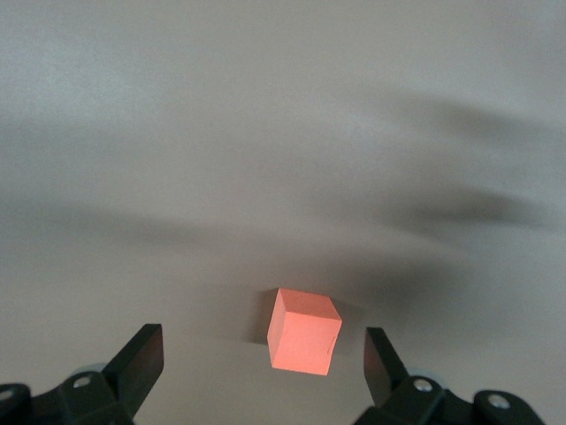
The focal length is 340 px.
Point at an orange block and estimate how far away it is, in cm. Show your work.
Location: (303, 330)
Edge pixels: (295, 371), (308, 292)
Apparent size = √((308 - 295)² + (371 - 292)²) = 80 px
Real size ≈ 8.2 cm
Distance from the camera = focal length · real size / apparent size = 340 · 8.2 / 80 = 34.8 cm
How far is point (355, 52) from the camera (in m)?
0.345
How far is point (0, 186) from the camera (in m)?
0.334
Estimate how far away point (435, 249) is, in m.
0.398
